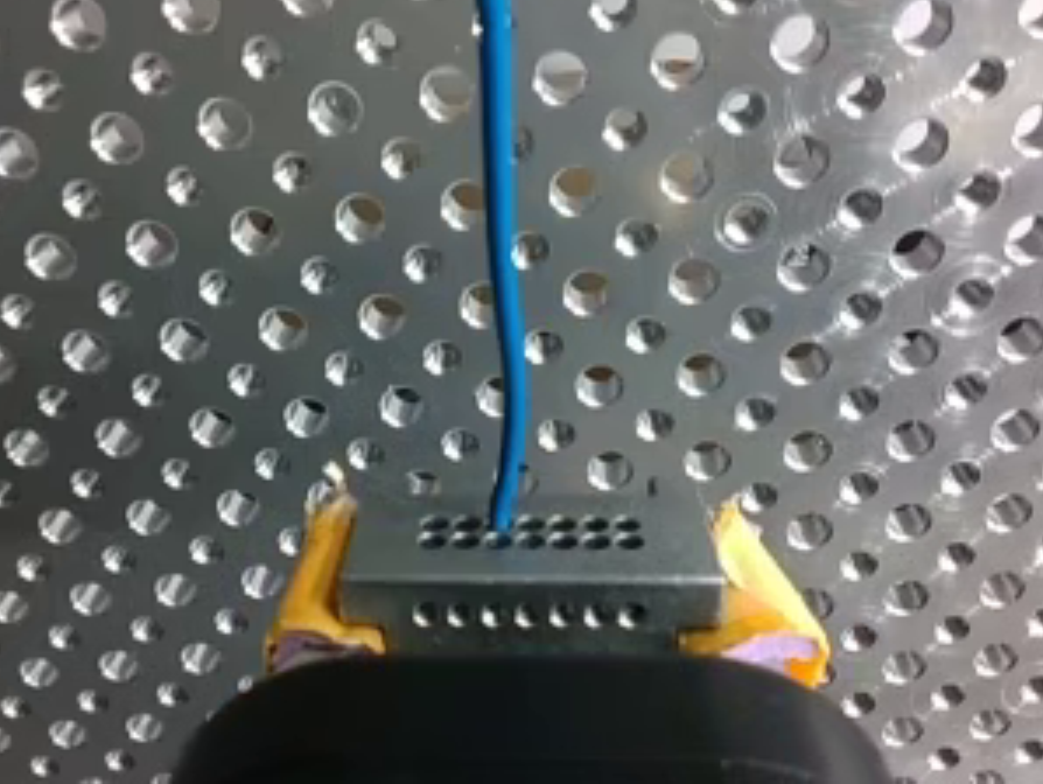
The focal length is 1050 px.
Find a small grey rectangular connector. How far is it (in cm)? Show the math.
Location: (596, 582)
Edges: (340, 579), (718, 572)
Apparent size = √((718 − 340)² + (579 − 572)²) = 378 px
Physical size ≈ 4.1 cm
Depth = focal length × physical size ÷ apparent size = 1050 × 4.1 ÷ 378 = 11.4 cm
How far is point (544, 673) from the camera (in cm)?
8.0
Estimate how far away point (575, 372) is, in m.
0.209
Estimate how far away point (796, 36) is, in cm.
17.8
